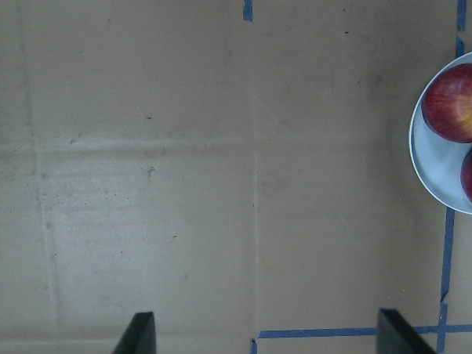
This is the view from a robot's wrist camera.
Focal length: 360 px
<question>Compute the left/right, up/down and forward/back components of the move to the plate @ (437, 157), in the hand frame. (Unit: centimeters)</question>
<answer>right 21.4 cm, up 6.8 cm and forward 26.2 cm</answer>
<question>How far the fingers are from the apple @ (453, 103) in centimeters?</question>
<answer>29.9 cm</answer>
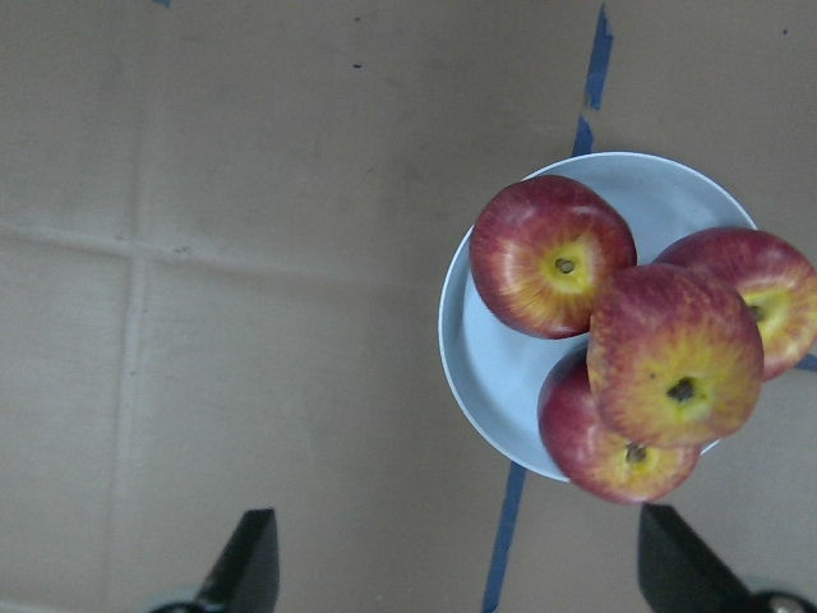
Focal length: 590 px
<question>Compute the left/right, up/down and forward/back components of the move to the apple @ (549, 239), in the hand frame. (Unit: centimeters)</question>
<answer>right 4.7 cm, up 7.7 cm and forward 10.4 cm</answer>
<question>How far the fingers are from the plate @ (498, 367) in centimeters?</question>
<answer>18.0 cm</answer>
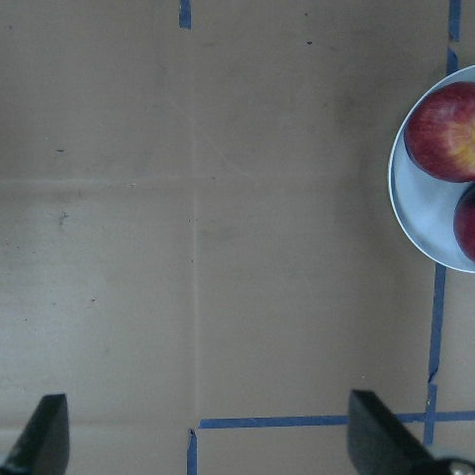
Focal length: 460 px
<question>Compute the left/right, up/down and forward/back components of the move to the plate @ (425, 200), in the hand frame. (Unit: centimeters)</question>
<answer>right 21.4 cm, up 6.6 cm and forward 26.3 cm</answer>
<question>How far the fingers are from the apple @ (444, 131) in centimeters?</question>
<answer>29.9 cm</answer>
